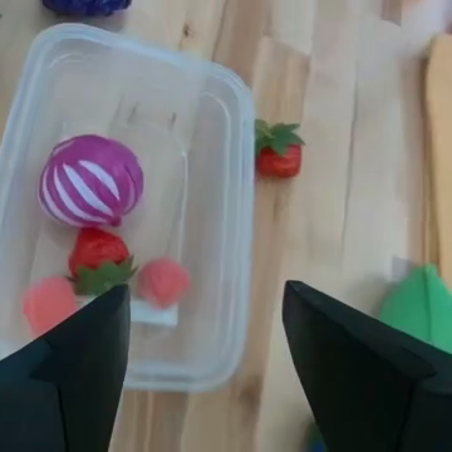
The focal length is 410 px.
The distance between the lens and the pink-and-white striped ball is 189 mm.
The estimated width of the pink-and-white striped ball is 50 mm.
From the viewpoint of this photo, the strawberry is 201 mm away.
